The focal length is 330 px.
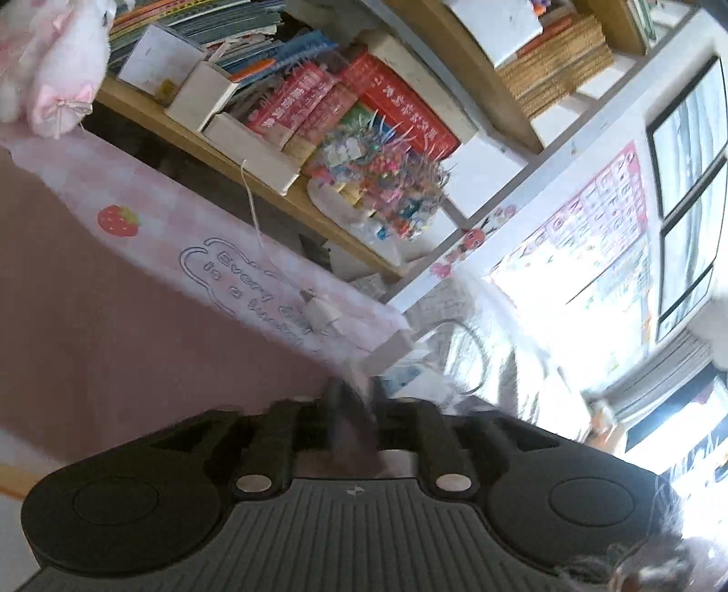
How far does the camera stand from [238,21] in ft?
0.904

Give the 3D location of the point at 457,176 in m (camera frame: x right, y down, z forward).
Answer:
(0.168, -0.201, 0.497)

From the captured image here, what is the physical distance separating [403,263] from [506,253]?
58.8 centimetres

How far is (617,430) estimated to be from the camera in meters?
2.447

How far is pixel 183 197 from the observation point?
30.0 cm

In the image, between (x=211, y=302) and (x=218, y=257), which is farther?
(x=218, y=257)

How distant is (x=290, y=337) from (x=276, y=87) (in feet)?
0.935

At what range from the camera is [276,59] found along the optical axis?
316 mm

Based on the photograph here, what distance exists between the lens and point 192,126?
309 millimetres

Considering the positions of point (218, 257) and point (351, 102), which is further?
point (351, 102)

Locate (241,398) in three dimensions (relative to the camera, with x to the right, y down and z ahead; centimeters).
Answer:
(-7.2, 6.2, 20.8)

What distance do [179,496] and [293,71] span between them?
41.5 cm

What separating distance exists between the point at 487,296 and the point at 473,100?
1.928 feet

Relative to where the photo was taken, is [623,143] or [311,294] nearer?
[311,294]

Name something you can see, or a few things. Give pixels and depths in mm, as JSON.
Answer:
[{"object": "red books", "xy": [401, 114], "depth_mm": 394}]

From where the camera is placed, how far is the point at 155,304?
19.9cm

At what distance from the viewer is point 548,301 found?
45.02 inches

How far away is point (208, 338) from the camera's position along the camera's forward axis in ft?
0.718
